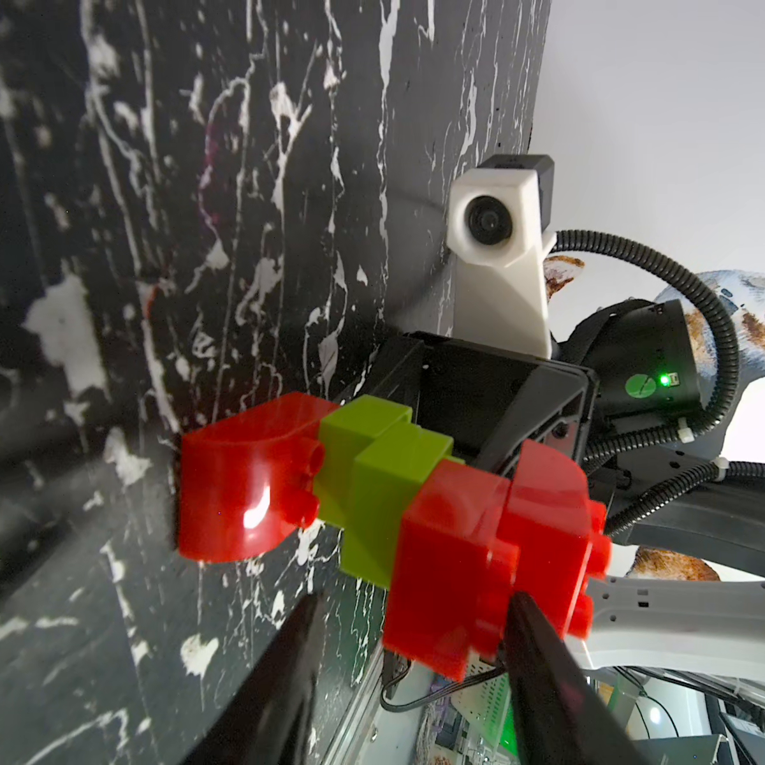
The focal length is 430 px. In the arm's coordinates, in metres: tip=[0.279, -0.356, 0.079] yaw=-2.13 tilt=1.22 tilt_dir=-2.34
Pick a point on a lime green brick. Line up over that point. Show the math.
Lime green brick: pixel (354, 426)
Going straight down, the gripper lands at: (418, 616)
Offset right in the picture ≈ 0.035 m (measured in the arm's xy plane; from this camera angle, the point appears left of the landing spot)
Offset up in the picture ≈ 0.012 m
Picture right, in the arm's axes = (cos(yaw), sin(yaw)) = (cos(-2.13), sin(-2.13)) = (-0.531, -0.848)
Picture up, in the arm's axes = (-sin(yaw), cos(yaw)) = (0.848, -0.531)
Move = offset right × picture right + offset up × picture up = 0.035 × (-0.531, -0.848) + 0.012 × (0.848, -0.531) = (-0.008, -0.036) m
New position = tip + move = (0.279, -0.356) + (-0.008, -0.036) = (0.271, -0.392) m
Length of the move = √((-0.008)² + (-0.036)²) = 0.037 m
Lined up before the move (within 0.02 m)? 0.037 ≥ 0.02, so no
